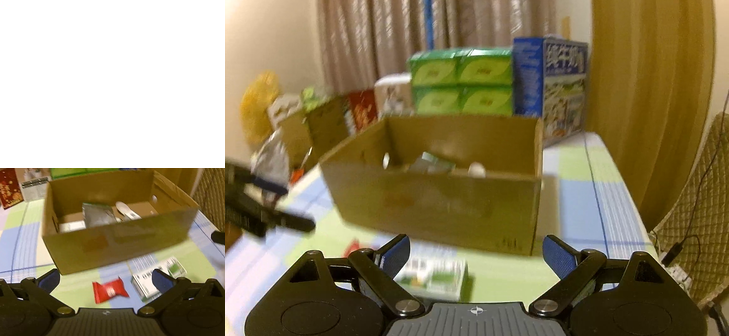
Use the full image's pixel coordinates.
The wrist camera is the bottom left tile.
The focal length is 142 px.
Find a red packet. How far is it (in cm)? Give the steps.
Pixel: (110, 290)
Endpoints: (94, 293), (124, 286)
Apparent size = √((124 − 94)² + (293 − 286)²) = 31 px
Physical size ≈ 6.1 cm
Depth = focal length × physical size ÷ apparent size = 142 × 6.1 ÷ 31 = 27.9 cm
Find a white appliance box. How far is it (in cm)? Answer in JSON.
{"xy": [32, 174], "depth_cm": 42.9}
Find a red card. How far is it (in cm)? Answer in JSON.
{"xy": [7, 186], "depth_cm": 41.8}
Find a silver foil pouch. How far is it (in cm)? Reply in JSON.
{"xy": [98, 214], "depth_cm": 36.7}
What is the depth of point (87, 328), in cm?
4.8
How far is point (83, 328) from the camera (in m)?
0.048
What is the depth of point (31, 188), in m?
0.468
